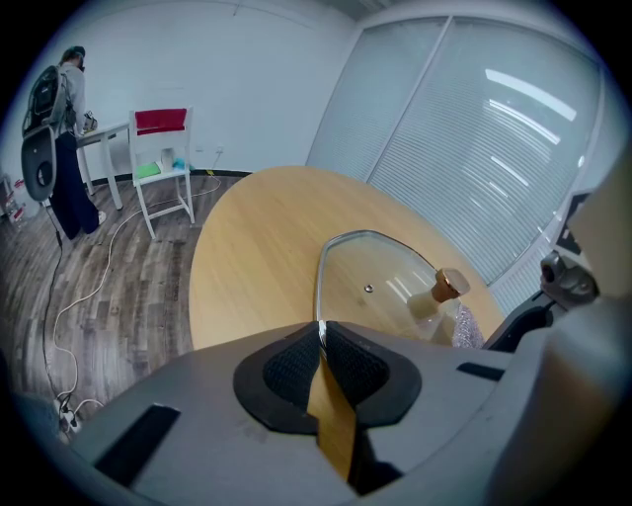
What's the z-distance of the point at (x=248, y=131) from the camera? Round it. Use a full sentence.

The point at (x=248, y=131) sits 139 centimeters from the camera.

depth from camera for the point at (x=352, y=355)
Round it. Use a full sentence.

The point at (x=352, y=355) appears at a camera distance of 8 centimeters.

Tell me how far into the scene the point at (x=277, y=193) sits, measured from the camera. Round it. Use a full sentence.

The distance from the camera to the point at (x=277, y=193) is 27 centimeters.

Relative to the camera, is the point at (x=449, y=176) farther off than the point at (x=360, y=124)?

No

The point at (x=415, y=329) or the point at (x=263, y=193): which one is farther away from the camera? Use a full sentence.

Of the two, the point at (x=415, y=329) and the point at (x=263, y=193), the farther is the point at (x=263, y=193).

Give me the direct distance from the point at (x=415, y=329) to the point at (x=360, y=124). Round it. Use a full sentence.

Between the point at (x=415, y=329) and the point at (x=360, y=124), the distance is 151 centimeters.

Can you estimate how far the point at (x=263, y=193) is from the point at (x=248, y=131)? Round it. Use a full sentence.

The 3D distance between the point at (x=248, y=131) and the point at (x=263, y=193) comes to 189 centimeters.

